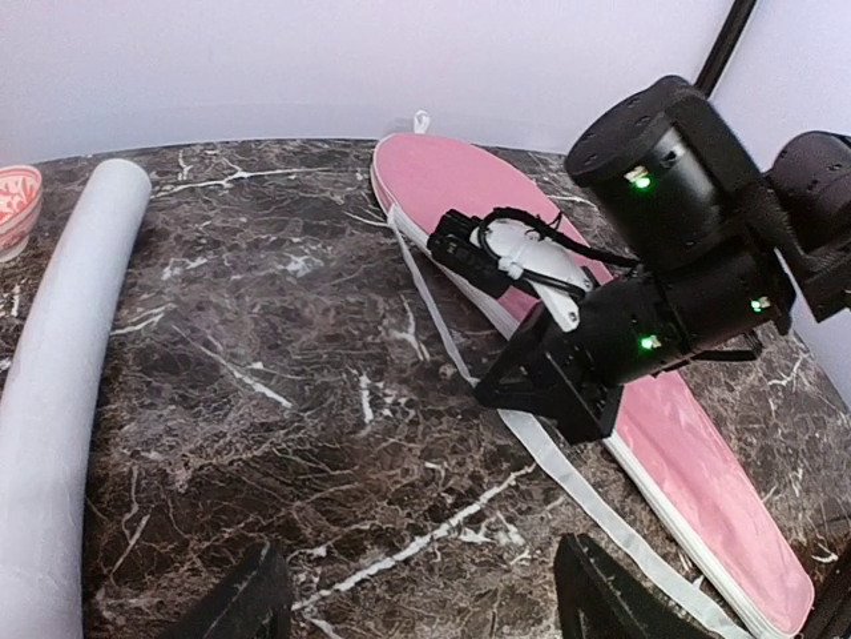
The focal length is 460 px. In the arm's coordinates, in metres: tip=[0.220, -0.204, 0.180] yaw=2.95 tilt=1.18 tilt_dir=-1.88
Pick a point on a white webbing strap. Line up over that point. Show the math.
White webbing strap: at (705, 609)
Going straight down, the gripper lands at: (344, 623)
Error right in the image ≈ 0.262 m
Error up in the image ≈ -0.015 m (as if seen from straight overhead; perspective puts the point's pixel above the landing spot)
Image right, in the arm's axes = (cos(yaw), sin(yaw)) = (cos(2.95), sin(2.95)) = (-0.982, 0.190)
Image up, in the arm's axes = (-sin(yaw), cos(yaw)) = (-0.190, -0.982)
Move = error right · image right + error up · image up = 0.262 · (-0.982, 0.190) + (-0.015) · (-0.190, -0.982) = (-0.254, 0.065) m
Target = tip + move = (0.220, -0.204) + (-0.254, 0.065) = (-0.034, -0.139) m
Length of the move = √((-0.254)² + 0.065²) = 0.262 m
Lined up already (within 0.02 m)? 0.262 ≥ 0.02, so no
